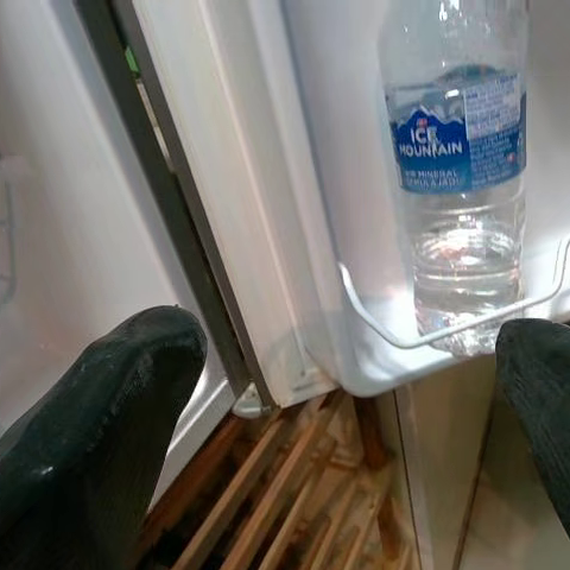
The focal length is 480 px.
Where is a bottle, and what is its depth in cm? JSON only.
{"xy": [451, 54], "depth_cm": 20.3}
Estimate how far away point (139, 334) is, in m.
0.078
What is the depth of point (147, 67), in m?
0.243
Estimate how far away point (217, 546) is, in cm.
31.1
